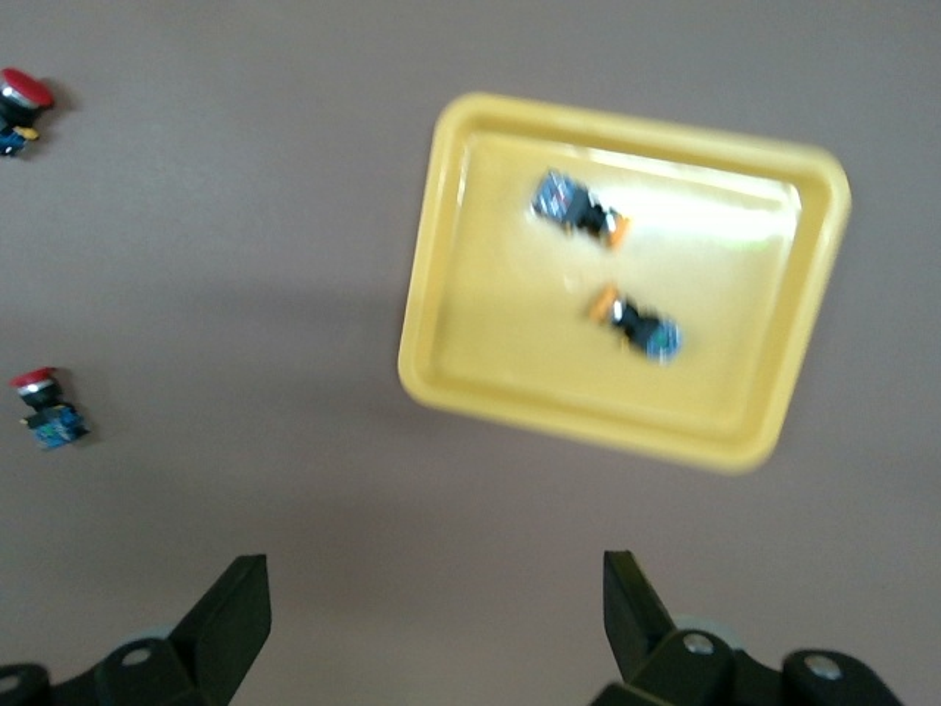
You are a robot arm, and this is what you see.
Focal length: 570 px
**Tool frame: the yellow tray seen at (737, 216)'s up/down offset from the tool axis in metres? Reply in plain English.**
0.139 metres up relative to the gripper axis.

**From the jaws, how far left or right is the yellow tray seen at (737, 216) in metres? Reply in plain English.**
Around 0.234 metres to the right.

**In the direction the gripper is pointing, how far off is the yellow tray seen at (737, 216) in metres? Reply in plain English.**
Looks like 0.325 metres.

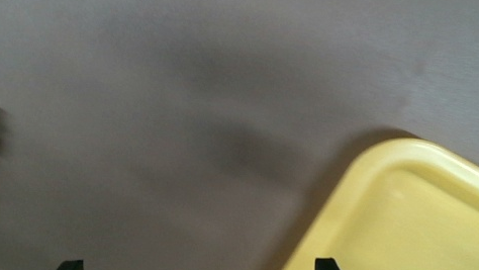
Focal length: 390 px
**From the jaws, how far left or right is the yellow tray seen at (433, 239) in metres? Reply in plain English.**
Around 0.143 metres to the right.

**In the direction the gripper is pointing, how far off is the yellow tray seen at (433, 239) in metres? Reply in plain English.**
Looks like 0.079 metres.

